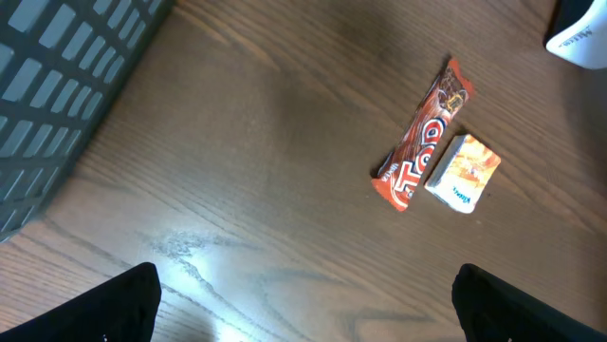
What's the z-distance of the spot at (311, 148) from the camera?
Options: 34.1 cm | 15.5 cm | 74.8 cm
34.1 cm
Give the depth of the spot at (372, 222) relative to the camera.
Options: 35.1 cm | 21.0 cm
35.1 cm
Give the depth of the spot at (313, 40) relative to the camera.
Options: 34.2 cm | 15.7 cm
34.2 cm
